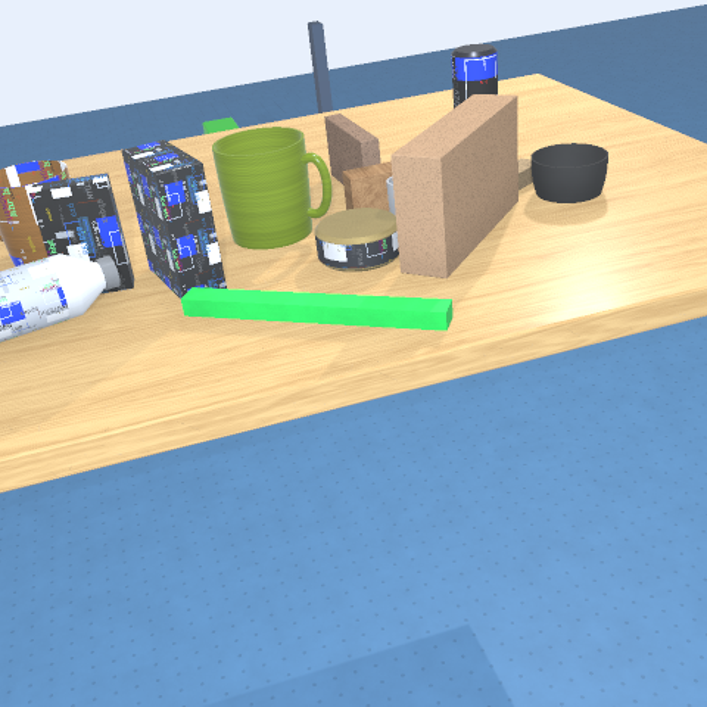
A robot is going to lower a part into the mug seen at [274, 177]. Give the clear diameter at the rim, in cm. 9.0
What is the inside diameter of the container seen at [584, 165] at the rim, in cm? 7.8
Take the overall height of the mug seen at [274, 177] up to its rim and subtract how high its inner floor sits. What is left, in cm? 9.9
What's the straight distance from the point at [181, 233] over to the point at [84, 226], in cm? 10.3
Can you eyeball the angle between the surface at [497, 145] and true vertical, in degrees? 0
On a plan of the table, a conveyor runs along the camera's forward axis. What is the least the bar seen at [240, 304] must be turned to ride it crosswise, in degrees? 17
